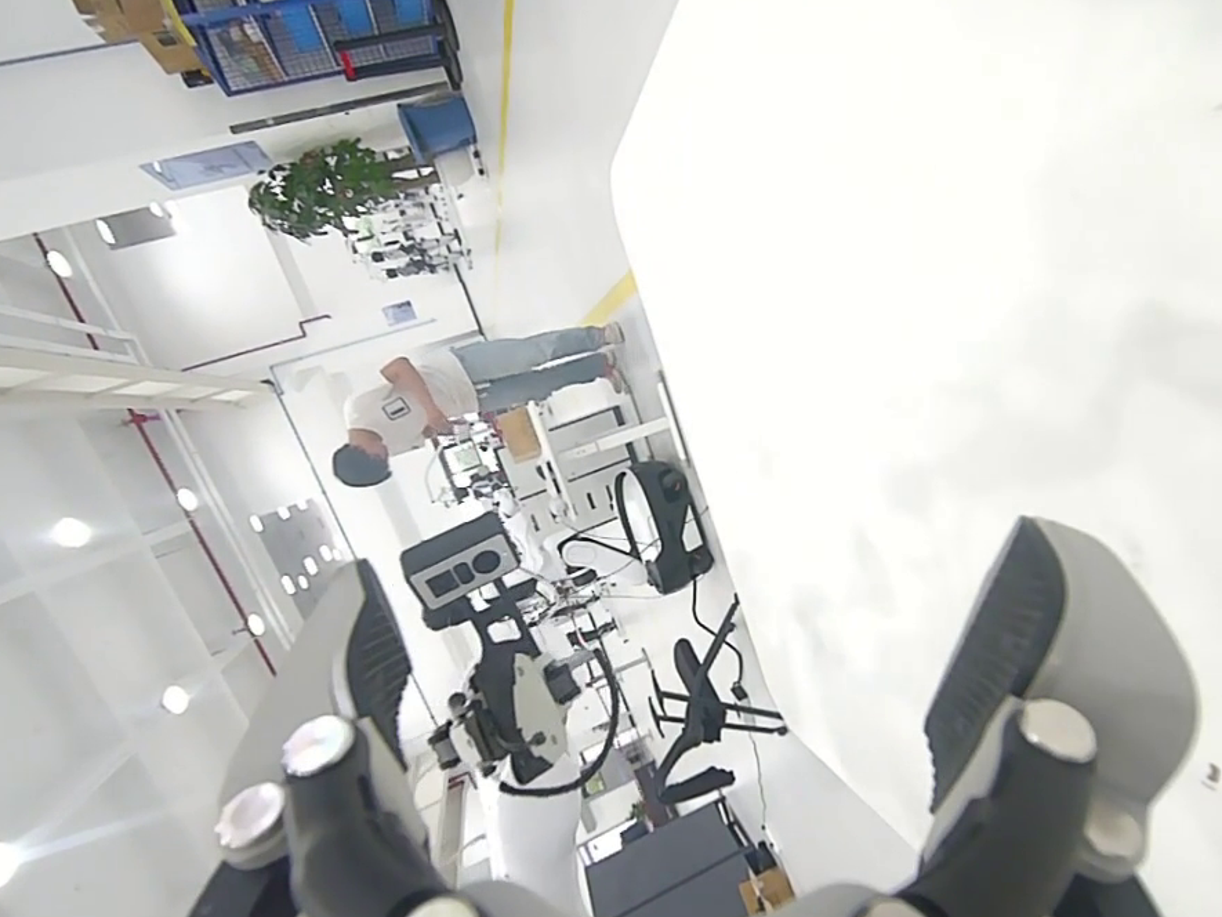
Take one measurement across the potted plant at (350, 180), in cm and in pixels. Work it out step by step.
Physical span ≈ 122.4 cm
Edges: (263, 221), (404, 156)
Apparent span = √((404 - 263)² + (221 - 156)²) = 155 px
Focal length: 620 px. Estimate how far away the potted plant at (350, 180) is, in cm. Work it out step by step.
Depth = focal length × physical span / apparent span = 620 × 122.4 / 155 = 489.6 cm
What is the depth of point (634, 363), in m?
3.22
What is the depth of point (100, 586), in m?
4.75
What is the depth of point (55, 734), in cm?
410.2
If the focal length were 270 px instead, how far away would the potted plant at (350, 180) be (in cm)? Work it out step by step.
Depth = focal length × physical span / apparent span = 270 × 122.4 / 155 = 213.2 cm
